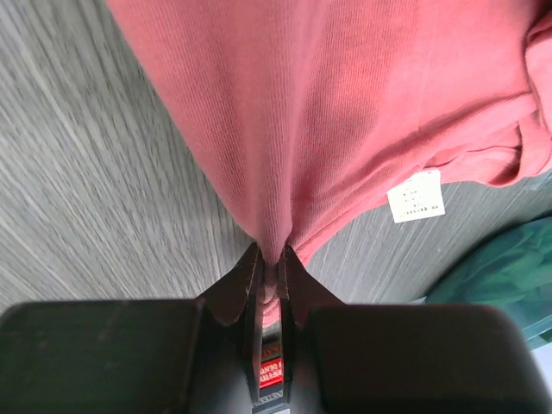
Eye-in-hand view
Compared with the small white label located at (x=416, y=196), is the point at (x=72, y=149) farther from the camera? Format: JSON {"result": false}
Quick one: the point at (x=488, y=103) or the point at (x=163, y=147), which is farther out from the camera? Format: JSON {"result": "point at (x=488, y=103)"}
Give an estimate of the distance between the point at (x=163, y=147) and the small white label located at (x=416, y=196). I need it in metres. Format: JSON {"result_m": 0.130}
